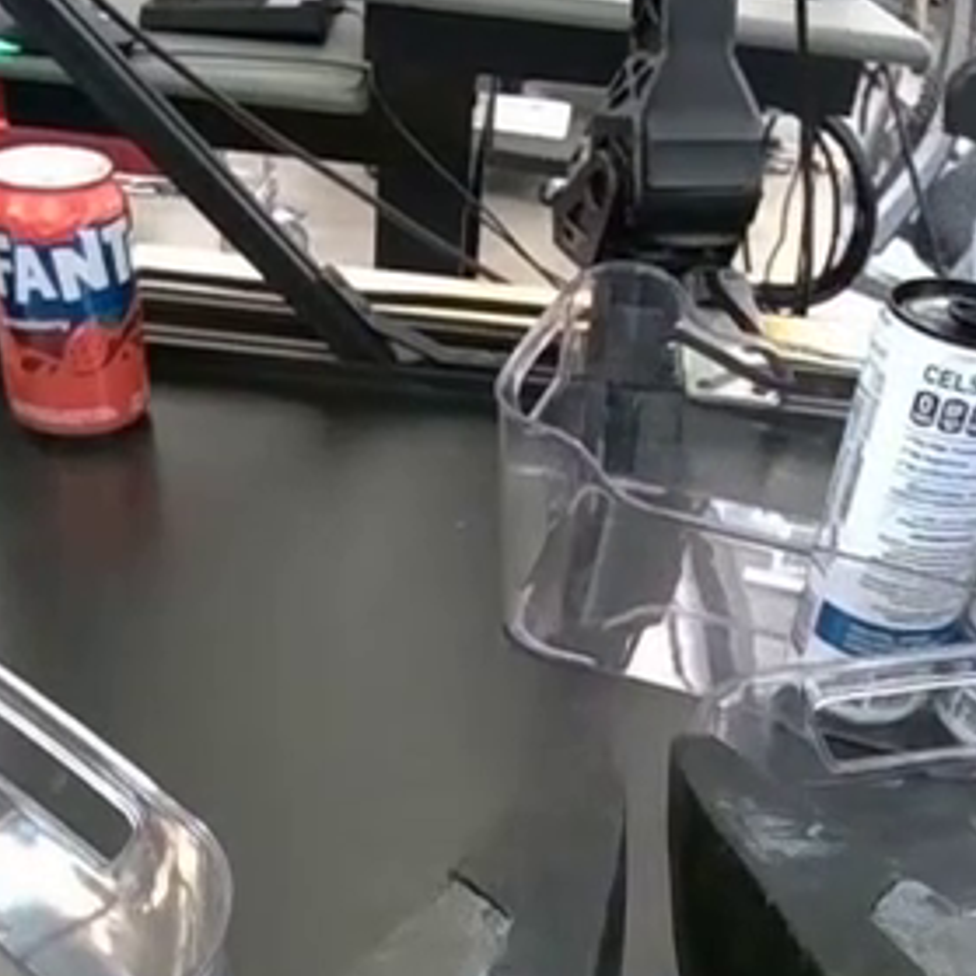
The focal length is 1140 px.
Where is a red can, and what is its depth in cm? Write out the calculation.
Location: (50, 201)
Edge pixels: (42, 143), (83, 431)
Apparent size = sqrt((83 - 42)^2 + (431 - 143)^2) = 291 px
Actual size ≈ 12.9 cm
Depth = focal length * actual size / apparent size = 1140 * 12.9 / 291 = 50.5 cm
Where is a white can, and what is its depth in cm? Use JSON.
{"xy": [953, 383], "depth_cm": 31.7}
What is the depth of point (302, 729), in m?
0.41
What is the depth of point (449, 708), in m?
0.43
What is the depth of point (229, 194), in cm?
56.1
